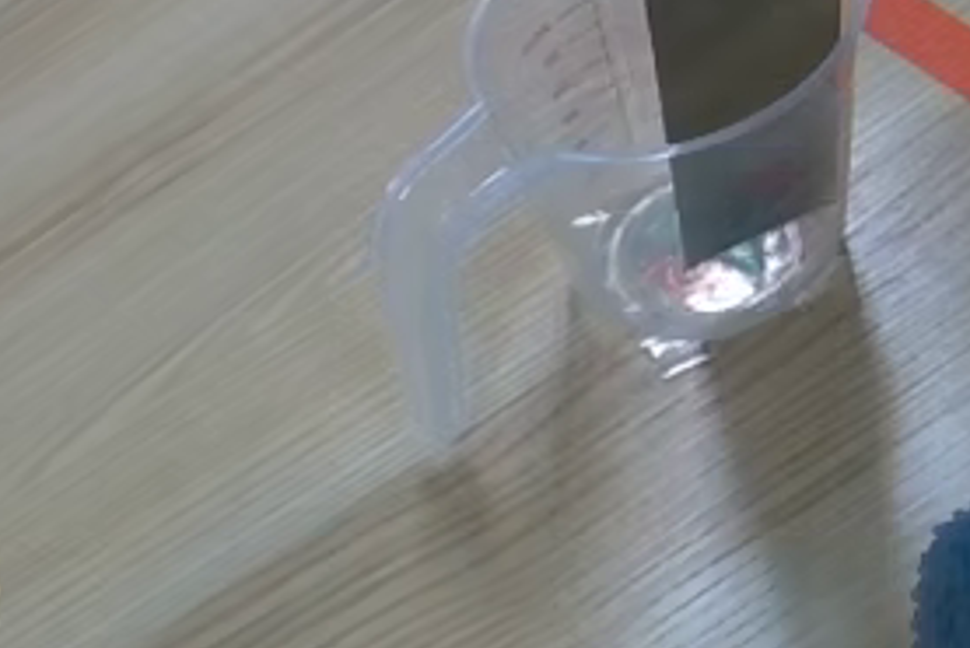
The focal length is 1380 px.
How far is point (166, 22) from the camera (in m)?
0.526
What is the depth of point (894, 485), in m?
0.332
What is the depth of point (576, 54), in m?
0.366
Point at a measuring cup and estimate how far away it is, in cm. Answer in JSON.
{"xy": [600, 162], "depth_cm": 30.1}
